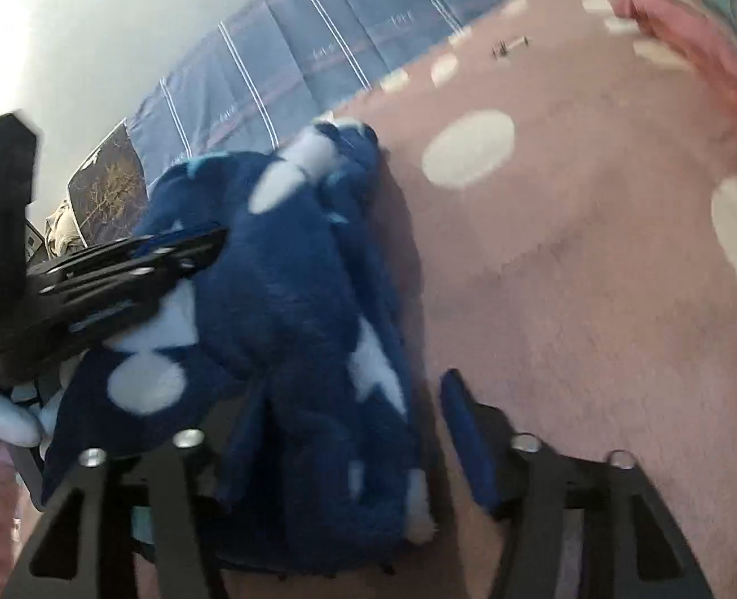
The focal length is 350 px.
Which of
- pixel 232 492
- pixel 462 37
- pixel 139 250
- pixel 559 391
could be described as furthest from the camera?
pixel 462 37

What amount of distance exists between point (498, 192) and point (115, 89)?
157.0 centimetres

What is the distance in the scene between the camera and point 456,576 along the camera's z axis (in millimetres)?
70

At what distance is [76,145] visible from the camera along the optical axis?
3.441 ft

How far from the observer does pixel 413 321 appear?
0.457ft

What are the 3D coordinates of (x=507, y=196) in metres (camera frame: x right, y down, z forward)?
(0.064, -0.047, 0.146)

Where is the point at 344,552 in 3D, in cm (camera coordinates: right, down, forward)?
(-0.6, 7.2, 7.9)

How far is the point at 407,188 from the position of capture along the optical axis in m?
0.199

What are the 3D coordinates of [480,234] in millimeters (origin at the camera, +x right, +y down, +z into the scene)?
(49, -28, 144)

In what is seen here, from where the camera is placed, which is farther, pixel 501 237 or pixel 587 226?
pixel 501 237

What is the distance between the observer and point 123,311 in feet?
0.381

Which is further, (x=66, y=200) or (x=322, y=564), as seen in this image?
(x=66, y=200)

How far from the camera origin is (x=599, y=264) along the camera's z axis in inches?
3.97

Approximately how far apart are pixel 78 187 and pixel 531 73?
5.523 feet

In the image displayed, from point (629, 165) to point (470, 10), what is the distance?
965 mm

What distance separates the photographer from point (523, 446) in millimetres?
73

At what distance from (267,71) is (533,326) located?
1.072m

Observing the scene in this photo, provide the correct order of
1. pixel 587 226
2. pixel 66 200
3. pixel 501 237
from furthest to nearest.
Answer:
pixel 66 200 → pixel 501 237 → pixel 587 226

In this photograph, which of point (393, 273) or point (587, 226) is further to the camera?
point (393, 273)

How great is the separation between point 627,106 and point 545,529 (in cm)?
19.3

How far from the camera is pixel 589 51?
0.579 ft

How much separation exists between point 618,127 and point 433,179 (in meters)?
0.110

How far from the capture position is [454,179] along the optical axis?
0.577ft
